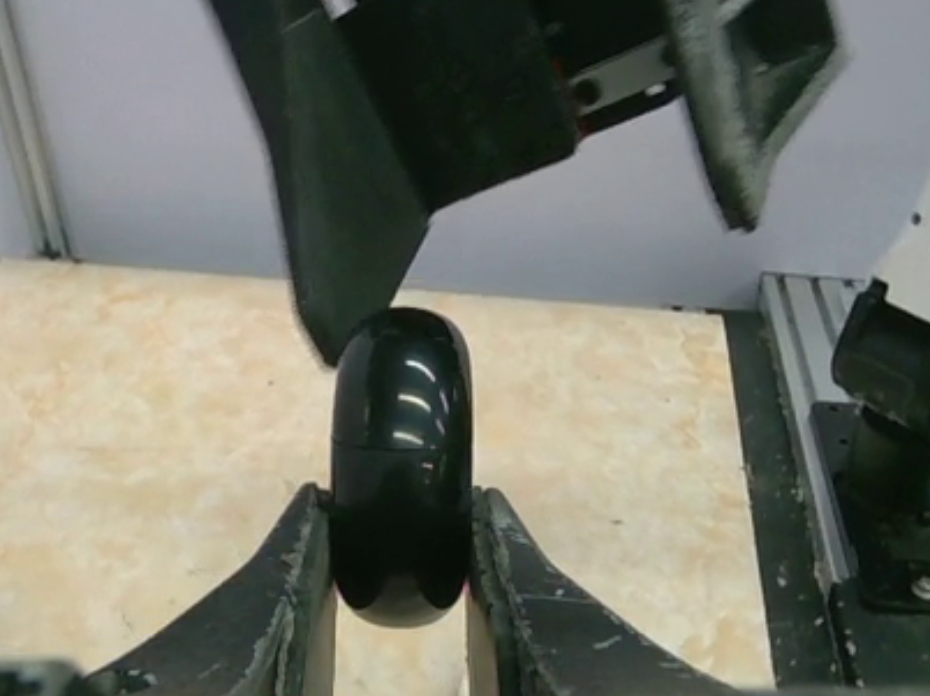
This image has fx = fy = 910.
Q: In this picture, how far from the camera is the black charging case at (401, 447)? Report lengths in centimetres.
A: ~12 centimetres
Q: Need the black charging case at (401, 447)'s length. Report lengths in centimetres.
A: ~5 centimetres
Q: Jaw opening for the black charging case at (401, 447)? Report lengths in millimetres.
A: ~19 millimetres
